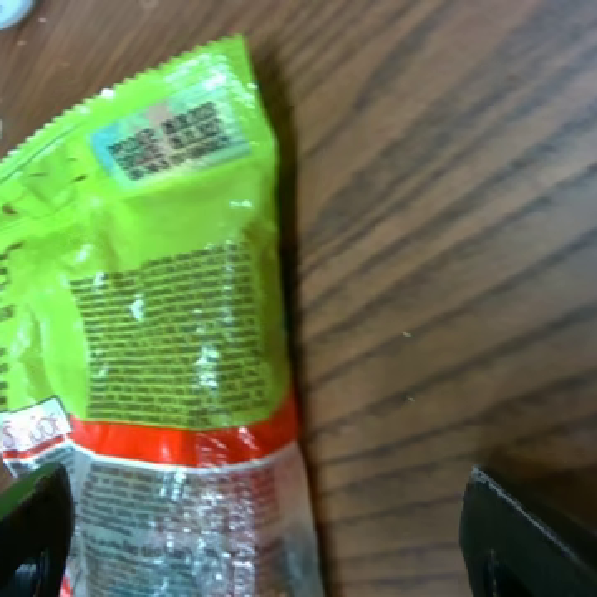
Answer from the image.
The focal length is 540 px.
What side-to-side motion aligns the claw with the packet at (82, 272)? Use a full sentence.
The side-to-side move that centers the gripper on the packet is 4.7 cm left.

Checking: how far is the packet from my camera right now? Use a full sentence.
The packet appears at a camera distance of 13.7 cm.

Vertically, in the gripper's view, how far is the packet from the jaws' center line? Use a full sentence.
Measured in the wrist cam image, the packet's vertical distance from the end effector's aim line is 1.9 cm up.

